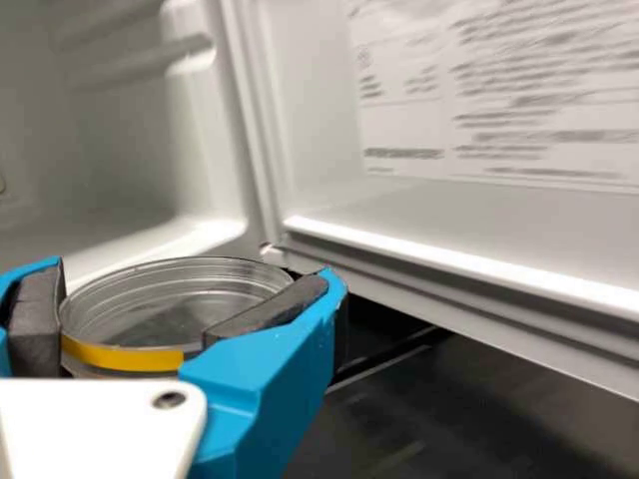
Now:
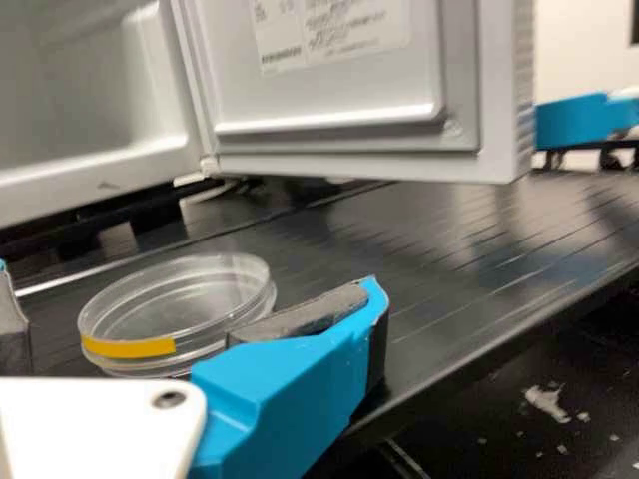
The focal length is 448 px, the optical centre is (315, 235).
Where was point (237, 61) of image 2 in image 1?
[325, 143]
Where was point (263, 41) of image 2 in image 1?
[371, 127]
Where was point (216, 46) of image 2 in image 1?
[294, 116]
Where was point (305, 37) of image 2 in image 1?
[451, 136]
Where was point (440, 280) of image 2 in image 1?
out of view
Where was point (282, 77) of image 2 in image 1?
[398, 182]
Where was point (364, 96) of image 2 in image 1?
[563, 252]
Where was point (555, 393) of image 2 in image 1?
out of view
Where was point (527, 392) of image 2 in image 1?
out of view
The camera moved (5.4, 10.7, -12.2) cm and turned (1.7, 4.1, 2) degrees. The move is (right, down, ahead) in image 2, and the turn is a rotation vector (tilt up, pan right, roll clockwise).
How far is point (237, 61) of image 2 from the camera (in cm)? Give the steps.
Match in image 1: (325, 143)
Lens distortion: small
With the camera's turn undone = (325, 143) rotated by (-1.7, -4.1, -2) degrees = (290, 157)
Disparity in y = 157 - 61 = 96 px
Pixels from centre = 157 - 235 = -78 px
Depth = (focal length * move down - pixels from centre * move ahead) / disparity = (448 * 10.7 - (-78) * (-12.2)) / 96 = (4793.6 - 951.6) / 96 = 3842 / 96 = 40.0 cm
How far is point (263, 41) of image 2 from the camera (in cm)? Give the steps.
Match in image 1: (371, 127)
Lens distortion: small
With the camera's turn undone = (371, 127) rotated by (-1.7, -4.1, -2) degrees = (335, 140)
Disparity in y = 140 - 41 = 99 px
Pixels from centre = 140 - 235 = -95 px
Depth = (focal length * move down - pixels from centre * move ahead) / disparity = (448 * 10.7 - (-95) * (-12.2)) / 99 = (4793.6 - 1159) / 99 = 3634.6 / 99 = 36.7 cm
